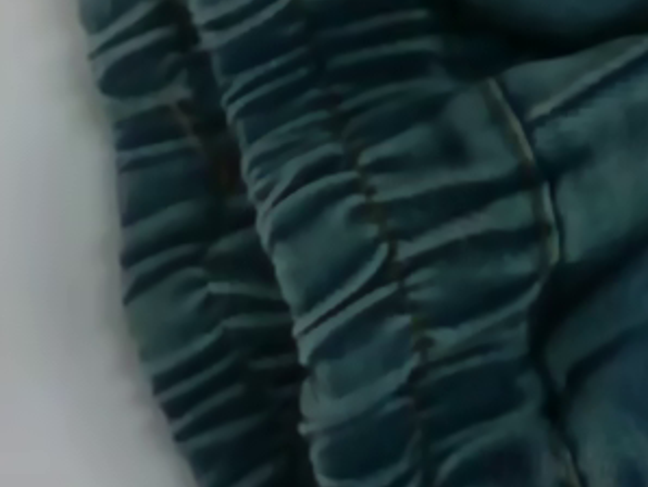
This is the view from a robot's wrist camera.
> distance camera the surface at x=464, y=51
Measure in inches. Tell me briefly.
9.0 in from the camera.
> Looking at this photo, what's the depth of the surface at x=272, y=279? Measure in inches. Answer in a sentence.
That's 9.1 in.
> Is the surface at x=298, y=255 nearer than 20 in to the camera or not? Answer yes or no.
yes
> The surface at x=166, y=461: more than 4.1 in from the lens or not? Answer yes or no.
yes
> From this vantage point, how far off is the surface at x=529, y=394? Measure in inches. Tell me briefly.
8.7 in from the camera.
> In this picture, how far from the camera is the surface at x=538, y=177? Measure in inches. Answer in a sentence.
The depth is 8.6 in.
> What distance is the surface at x=116, y=235 from the camera at? Measure in inches. Answer in a sentence.
The depth is 9.3 in.
